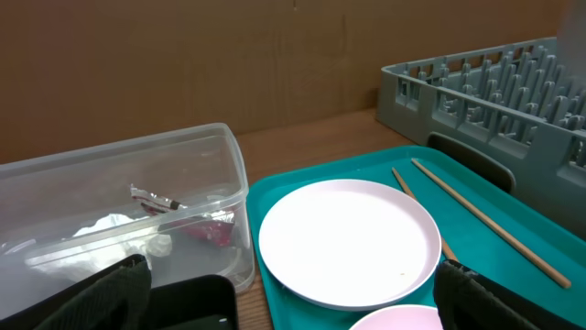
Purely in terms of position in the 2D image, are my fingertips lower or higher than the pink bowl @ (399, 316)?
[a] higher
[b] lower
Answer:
a
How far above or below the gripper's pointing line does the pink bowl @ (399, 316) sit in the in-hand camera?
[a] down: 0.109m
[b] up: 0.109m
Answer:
a
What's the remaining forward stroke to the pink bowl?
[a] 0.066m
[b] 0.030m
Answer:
a
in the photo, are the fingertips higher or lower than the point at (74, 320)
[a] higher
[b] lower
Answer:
a
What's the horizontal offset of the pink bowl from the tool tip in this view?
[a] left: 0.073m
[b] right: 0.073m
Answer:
b
